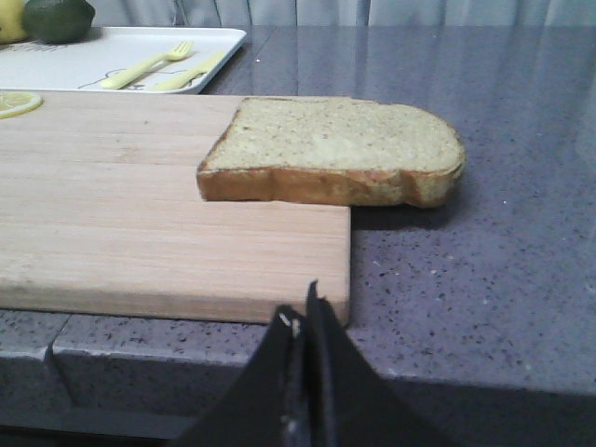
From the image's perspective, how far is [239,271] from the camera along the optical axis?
0.20 meters

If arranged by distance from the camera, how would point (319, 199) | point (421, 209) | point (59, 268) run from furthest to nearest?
point (421, 209) > point (319, 199) > point (59, 268)

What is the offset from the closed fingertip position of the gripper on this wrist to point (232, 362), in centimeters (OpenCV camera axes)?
(-2.7, 2.6, 6.0)

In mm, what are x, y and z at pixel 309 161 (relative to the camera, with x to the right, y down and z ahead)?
(8, -27, 246)

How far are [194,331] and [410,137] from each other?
167 mm

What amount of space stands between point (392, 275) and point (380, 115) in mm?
124

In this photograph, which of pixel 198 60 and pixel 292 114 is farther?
pixel 198 60

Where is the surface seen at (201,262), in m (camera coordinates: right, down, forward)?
(-0.041, 0.022, 0.204)

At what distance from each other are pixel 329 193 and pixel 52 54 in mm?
489

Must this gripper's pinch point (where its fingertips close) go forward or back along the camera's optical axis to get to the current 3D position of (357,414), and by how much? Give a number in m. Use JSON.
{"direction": "back", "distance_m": 0.048}

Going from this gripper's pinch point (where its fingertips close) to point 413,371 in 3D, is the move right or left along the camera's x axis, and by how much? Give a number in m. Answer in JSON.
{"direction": "right", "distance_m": 0.041}

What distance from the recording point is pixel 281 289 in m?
0.19

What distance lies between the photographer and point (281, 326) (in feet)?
0.32

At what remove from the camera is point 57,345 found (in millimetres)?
185

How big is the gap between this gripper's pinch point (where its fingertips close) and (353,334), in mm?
76

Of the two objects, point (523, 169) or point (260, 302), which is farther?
point (523, 169)

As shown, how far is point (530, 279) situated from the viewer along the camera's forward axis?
0.702 ft

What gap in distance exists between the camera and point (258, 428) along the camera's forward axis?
0.214ft

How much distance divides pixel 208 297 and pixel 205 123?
0.18 m

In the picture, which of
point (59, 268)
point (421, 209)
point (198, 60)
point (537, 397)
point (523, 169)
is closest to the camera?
point (537, 397)

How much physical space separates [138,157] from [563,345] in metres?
0.25

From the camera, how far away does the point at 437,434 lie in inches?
2.48

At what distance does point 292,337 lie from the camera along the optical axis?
9.4cm

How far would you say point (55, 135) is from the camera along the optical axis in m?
0.33

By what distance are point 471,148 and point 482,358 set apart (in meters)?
0.20

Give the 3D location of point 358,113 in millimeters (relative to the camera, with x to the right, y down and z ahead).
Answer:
(42, -66, 306)
